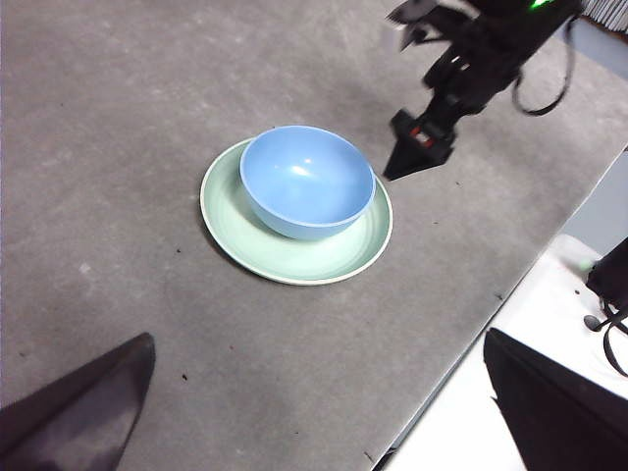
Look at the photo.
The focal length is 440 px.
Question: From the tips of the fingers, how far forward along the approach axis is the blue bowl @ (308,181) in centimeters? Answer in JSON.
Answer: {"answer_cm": 38.0}

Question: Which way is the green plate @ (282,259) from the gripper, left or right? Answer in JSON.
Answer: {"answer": "left"}

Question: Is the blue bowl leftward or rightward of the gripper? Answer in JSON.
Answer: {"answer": "left"}

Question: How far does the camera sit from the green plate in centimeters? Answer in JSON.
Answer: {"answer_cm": 43.4}

